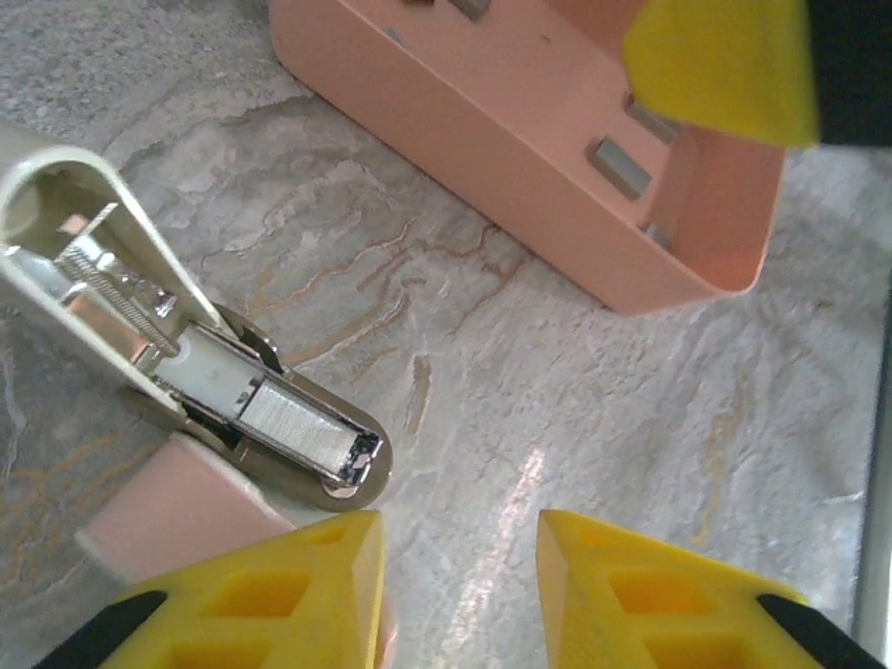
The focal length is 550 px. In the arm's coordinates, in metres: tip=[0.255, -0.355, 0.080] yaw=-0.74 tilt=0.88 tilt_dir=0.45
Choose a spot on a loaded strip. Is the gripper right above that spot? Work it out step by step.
Loaded strip: pixel (300, 425)
Spot straight below the gripper: (365, 539)
Offset right in the image ≈ -0.024 m
Offset up in the image ≈ 0.026 m
Image right, in the arm's axes = (cos(yaw), sin(yaw)) = (cos(-0.74), sin(-0.74)) = (0.738, -0.674)
Image up, in the arm's axes = (-sin(yaw), cos(yaw)) = (0.674, 0.738)
Move = offset right × image right + offset up × image up = -0.024 × (0.738, -0.674) + 0.026 × (0.674, 0.738) = (0.000, 0.035) m
Goal = tip + move = (0.255, -0.355) + (0.000, 0.035) = (0.255, -0.320) m
Distance to move = √(0.000² + 0.035²) = 0.035 m
Lined up (within 0.02 m)? 0.035 ≥ 0.02, so no
